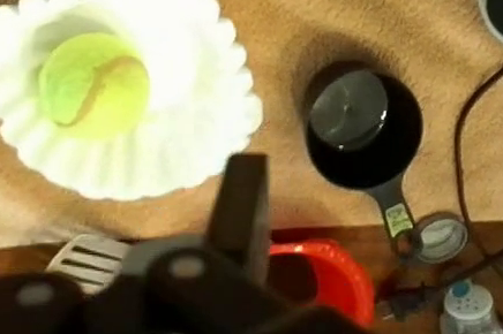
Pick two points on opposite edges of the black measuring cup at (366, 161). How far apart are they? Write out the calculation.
Actual span: about 7.0 cm
Edge pixels: (312, 161), (411, 161)
Apparent span = 411 - 312 = 99 px
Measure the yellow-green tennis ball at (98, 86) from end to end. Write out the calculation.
Actual span: about 6.0 cm
Edge pixels: (38, 86), (148, 86)
Apparent span = 148 - 38 = 110 px
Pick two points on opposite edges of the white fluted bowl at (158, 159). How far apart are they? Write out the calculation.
Actual span: about 14.6 cm
Edge pixels: (0, 124), (243, 49)
Apparent span = sqrt((243 - 0)^2 + (124 - 49)^2) = 254 px
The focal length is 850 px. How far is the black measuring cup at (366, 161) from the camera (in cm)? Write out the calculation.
Depth = focal length * actual span / apparent span = 850 * 7.0 / 99 = 60.1 cm
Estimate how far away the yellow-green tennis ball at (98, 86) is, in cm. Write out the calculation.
Depth = focal length * actual span / apparent span = 850 * 6.0 / 110 = 46.4 cm
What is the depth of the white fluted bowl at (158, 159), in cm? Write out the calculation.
Depth = focal length * actual span / apparent span = 850 * 14.6 / 254 = 48.9 cm
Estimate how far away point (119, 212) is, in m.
0.574
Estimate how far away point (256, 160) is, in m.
0.149
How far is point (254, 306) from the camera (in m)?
0.104
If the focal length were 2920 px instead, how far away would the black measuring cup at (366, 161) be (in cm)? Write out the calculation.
Depth = focal length * actual span / apparent span = 2920 * 7.0 / 99 = 206.5 cm
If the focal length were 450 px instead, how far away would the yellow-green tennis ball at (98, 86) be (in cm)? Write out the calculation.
Depth = focal length * actual span / apparent span = 450 * 6.0 / 110 = 24.5 cm
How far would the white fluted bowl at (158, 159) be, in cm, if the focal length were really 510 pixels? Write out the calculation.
Depth = focal length * actual span / apparent span = 510 * 14.6 / 254 = 29.3 cm
